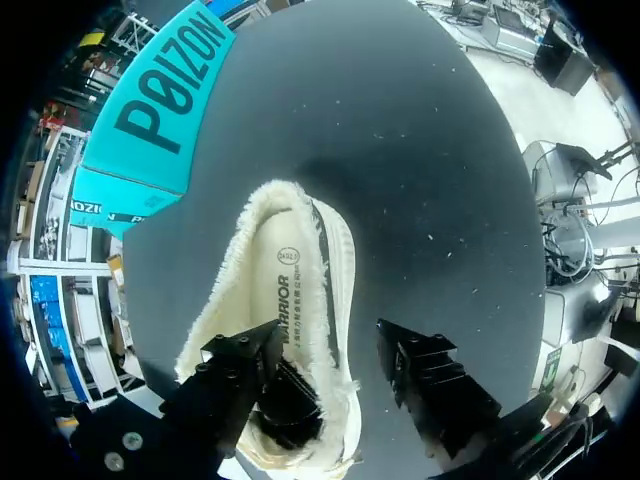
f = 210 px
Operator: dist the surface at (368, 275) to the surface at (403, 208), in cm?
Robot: The distance is about 5.6 cm.
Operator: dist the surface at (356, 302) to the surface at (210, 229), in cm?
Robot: The distance is about 16.7 cm.
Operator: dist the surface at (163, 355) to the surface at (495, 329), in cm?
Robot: The distance is about 43.7 cm.
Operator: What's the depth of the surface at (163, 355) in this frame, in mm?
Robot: Roughly 237 mm.
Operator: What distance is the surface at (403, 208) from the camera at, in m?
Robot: I'd estimate 0.146 m.
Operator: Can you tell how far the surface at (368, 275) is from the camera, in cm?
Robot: About 15.2 cm from the camera.
